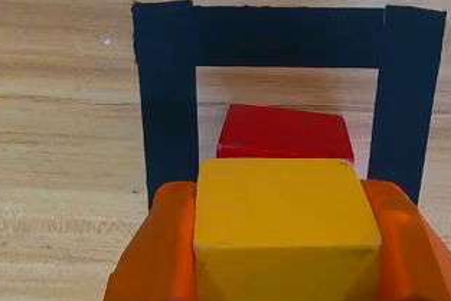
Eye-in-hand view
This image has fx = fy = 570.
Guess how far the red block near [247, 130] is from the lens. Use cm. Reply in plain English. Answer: The red block near [247, 130] sits about 17.5 centimetres away.
